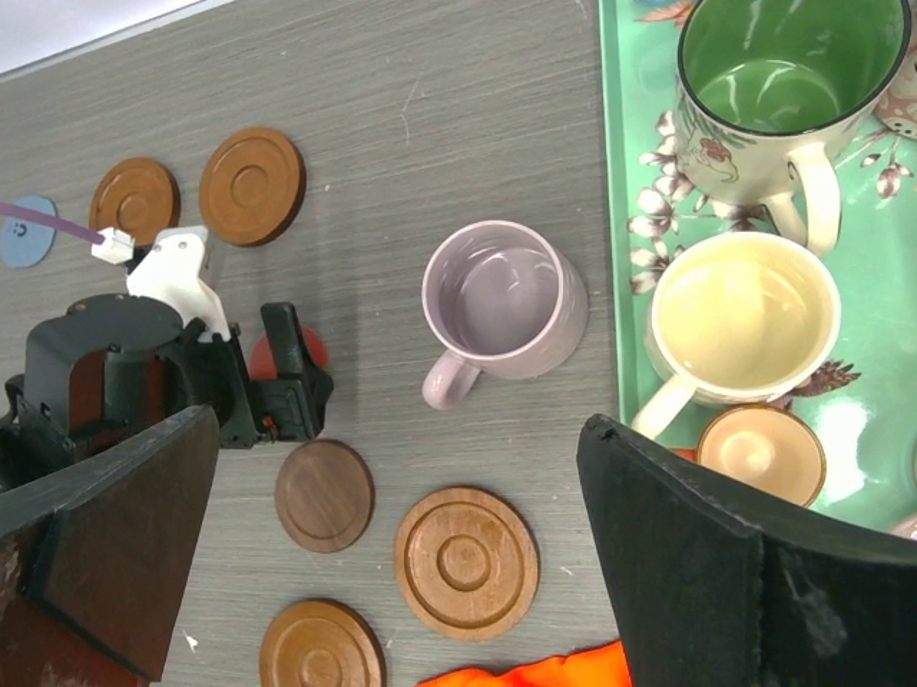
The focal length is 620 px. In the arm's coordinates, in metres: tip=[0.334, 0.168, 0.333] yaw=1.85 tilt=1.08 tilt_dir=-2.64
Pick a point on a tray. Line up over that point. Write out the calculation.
Tray: pixel (913, 222)
Spot straight below the gripper: (571, 444)
Offset right in the picture ≈ 0.212 m
Offset up in the picture ≈ 0.133 m
Picture right, in the arm's axes = (cos(yaw), sin(yaw)) = (cos(1.85), sin(1.85)) = (-0.276, 0.961)
Picture up, in the arm's axes = (-sin(yaw), cos(yaw)) = (-0.961, -0.276)
Move = offset right × picture right + offset up × picture up = 0.212 × (-0.276, 0.961) + 0.133 × (-0.961, -0.276) = (-0.186, 0.167) m
Goal = tip + move = (0.334, 0.168) + (-0.186, 0.167) = (0.148, 0.335) m
Length of the move = √((-0.186)² + 0.167²) = 0.250 m
Lined up before the move (within 0.02 m)? 0.250 ≥ 0.02, so no
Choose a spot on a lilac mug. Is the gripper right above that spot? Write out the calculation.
Lilac mug: pixel (505, 292)
Spot straight below the gripper: (571, 444)
Offset right in the picture ≈ -0.043 m
Offset up in the picture ≈ 0.114 m
Picture right, in the arm's axes = (cos(yaw), sin(yaw)) = (cos(1.85), sin(1.85)) = (-0.276, 0.961)
Picture up, in the arm's axes = (-sin(yaw), cos(yaw)) = (-0.961, -0.276)
Move = offset right × picture right + offset up × picture up = -0.043 × (-0.276, 0.961) + 0.114 × (-0.961, -0.276) = (-0.098, -0.073) m
Goal = tip + move = (0.334, 0.168) + (-0.098, -0.073) = (0.236, 0.095) m
Length of the move = √((-0.098)² + (-0.073)²) = 0.122 m
Lined up (within 0.02 m)? 0.122 ≥ 0.02, so no
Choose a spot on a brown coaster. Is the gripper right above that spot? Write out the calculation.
Brown coaster: pixel (466, 564)
Spot straight below the gripper: (571, 444)
Offset right in the picture ≈ -0.079 m
Offset up in the picture ≈ -0.086 m
Picture right, in the arm's axes = (cos(yaw), sin(yaw)) = (cos(1.85), sin(1.85)) = (-0.276, 0.961)
Picture up, in the arm's axes = (-sin(yaw), cos(yaw)) = (-0.961, -0.276)
Move = offset right × picture right + offset up × picture up = -0.079 × (-0.276, 0.961) + (-0.086) × (-0.961, -0.276) = (0.104, -0.052) m
Goal = tip + move = (0.334, 0.168) + (0.104, -0.052) = (0.438, 0.116) m
Length of the move = √(0.104² + (-0.052)²) = 0.116 m
Lined up (within 0.02 m)? 0.116 ≥ 0.02, so no
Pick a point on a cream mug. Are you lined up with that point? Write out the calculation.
Cream mug: pixel (745, 304)
Spot straight below the gripper: (571, 444)
Offset right in the picture ≈ 0.116 m
Offset up in the picture ≈ 0.090 m
Picture right, in the arm's axes = (cos(yaw), sin(yaw)) = (cos(1.85), sin(1.85)) = (-0.276, 0.961)
Picture up, in the arm's axes = (-sin(yaw), cos(yaw)) = (-0.961, -0.276)
Move = offset right × picture right + offset up × picture up = 0.116 × (-0.276, 0.961) + 0.090 × (-0.961, -0.276) = (-0.119, 0.087) m
Goal = tip + move = (0.334, 0.168) + (-0.119, 0.087) = (0.215, 0.255) m
Length of the move = √((-0.119)² + 0.087²) = 0.147 m
Lined up (within 0.02 m)? 0.147 ≥ 0.02, so no
